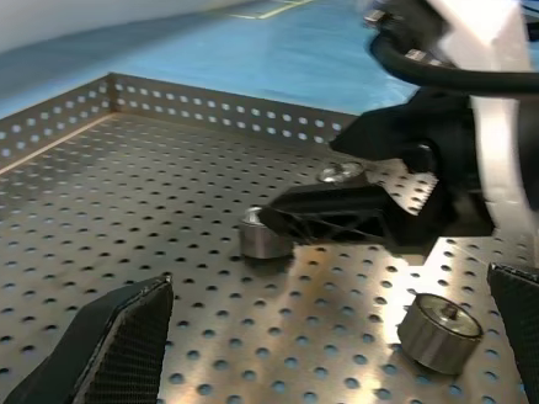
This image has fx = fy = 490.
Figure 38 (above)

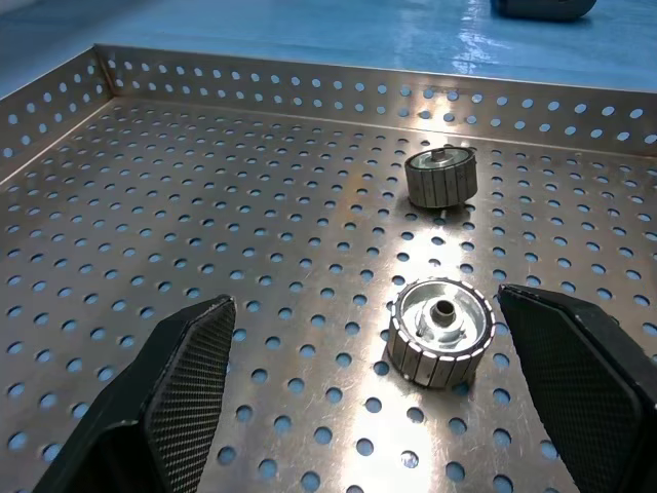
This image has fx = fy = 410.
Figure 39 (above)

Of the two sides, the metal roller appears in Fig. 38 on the right.
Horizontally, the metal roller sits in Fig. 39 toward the right.
